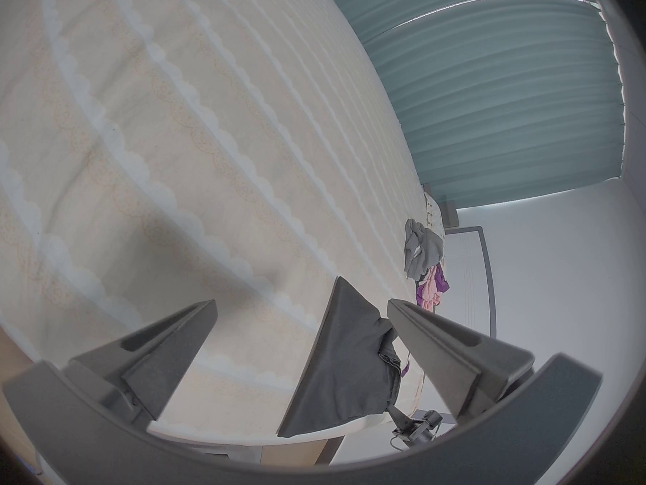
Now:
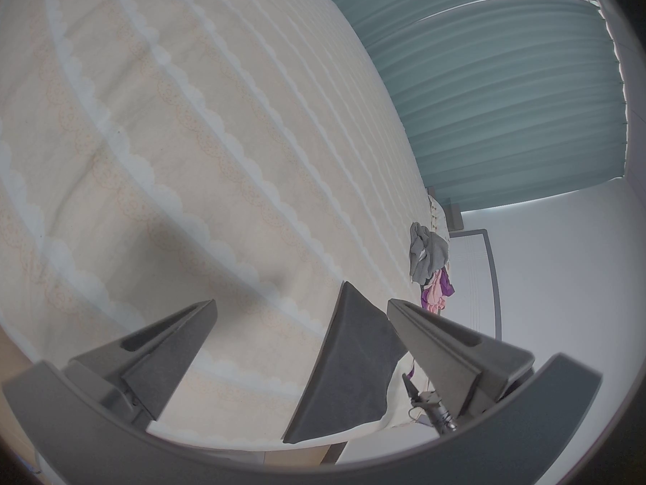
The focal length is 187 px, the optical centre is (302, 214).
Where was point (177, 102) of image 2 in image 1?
[171, 99]
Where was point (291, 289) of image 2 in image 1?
[285, 284]
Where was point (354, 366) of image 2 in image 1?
[348, 360]
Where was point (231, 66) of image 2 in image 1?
[225, 62]
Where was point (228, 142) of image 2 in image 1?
[222, 138]
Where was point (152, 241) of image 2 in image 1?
[147, 237]
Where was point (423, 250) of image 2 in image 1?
[418, 246]
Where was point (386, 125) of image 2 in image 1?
[381, 121]
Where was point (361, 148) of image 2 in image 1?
[356, 145]
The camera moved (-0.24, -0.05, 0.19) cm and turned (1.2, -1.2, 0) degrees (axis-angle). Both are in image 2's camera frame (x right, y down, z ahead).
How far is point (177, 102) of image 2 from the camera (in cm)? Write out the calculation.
In image 1: (171, 99)
Lens distortion: too large to triangulate
Depth by eye ≈ 12.2 cm
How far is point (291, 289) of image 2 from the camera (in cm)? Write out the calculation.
In image 1: (285, 284)
Lens distortion: small
Corrected for the turn = (285, 284) rotated by (-1.2, 1.2, 0) degrees = (289, 288)
Disparity in x = 289 − 291 = -2 px, too small to triangulate
Depth by eye ≈ 18.4 cm
